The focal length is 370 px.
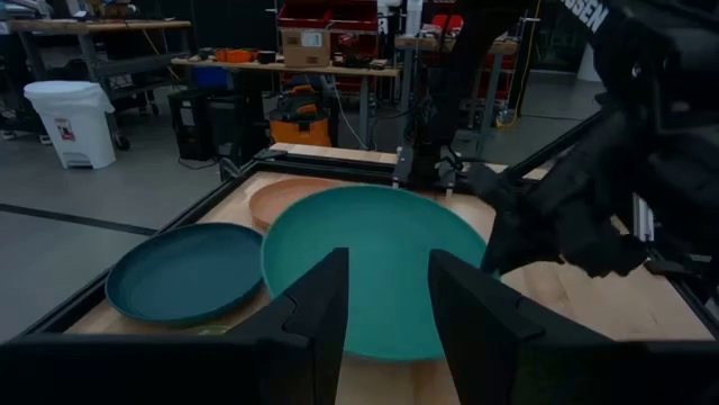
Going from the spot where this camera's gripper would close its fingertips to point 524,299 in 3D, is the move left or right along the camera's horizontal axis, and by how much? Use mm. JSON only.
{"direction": "right", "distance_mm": 23}

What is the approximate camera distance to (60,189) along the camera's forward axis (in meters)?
2.71

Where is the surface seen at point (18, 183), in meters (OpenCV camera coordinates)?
(-2.649, -0.172, 2.776)

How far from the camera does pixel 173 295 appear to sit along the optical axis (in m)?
0.45

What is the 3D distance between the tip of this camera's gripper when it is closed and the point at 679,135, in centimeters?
28.8

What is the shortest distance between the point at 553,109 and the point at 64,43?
5.76m

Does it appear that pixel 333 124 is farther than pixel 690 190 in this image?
Yes

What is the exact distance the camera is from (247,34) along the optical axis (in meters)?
4.05

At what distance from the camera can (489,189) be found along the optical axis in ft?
1.12

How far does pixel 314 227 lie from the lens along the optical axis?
506mm

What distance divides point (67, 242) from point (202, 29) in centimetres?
289.4

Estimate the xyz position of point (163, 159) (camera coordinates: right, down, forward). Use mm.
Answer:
(-1828, -432, 3328)

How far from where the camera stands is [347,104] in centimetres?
419.5

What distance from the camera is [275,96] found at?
12.040 ft

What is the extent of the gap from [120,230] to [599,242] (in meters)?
2.58

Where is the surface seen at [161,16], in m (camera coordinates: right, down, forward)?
(-2.242, -2.118, 4.019)

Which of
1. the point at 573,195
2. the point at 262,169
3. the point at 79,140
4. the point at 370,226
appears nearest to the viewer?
the point at 573,195

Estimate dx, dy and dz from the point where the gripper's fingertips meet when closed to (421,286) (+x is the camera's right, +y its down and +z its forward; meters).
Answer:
(0.067, 0.084, 0.358)

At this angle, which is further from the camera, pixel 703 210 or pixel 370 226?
pixel 370 226

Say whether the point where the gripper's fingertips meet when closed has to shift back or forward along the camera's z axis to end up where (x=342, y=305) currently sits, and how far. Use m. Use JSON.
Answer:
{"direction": "back", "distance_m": 0.023}

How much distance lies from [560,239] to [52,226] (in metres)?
2.87

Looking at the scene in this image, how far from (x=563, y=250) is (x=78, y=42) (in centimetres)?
474.6

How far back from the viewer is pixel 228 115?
3095mm

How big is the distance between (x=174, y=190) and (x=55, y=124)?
1.23 metres

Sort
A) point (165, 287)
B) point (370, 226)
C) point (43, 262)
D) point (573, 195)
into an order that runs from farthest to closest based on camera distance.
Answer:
point (43, 262), point (370, 226), point (165, 287), point (573, 195)

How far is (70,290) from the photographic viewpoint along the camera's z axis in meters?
1.73

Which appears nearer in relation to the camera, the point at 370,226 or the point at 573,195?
the point at 573,195
